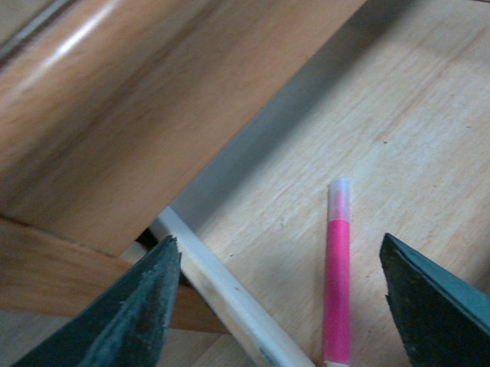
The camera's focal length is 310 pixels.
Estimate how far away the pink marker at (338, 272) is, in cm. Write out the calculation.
Physical size: about 1.7 cm
Edge pixels: (325, 272), (350, 272)
Size in pixels = 350 - 325 = 25 px
Depth = focal length * physical size / size in pixels = 310 * 1.7 / 25 = 21.1 cm
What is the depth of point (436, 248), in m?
0.202
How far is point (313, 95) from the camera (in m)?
0.297
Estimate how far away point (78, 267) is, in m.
0.134
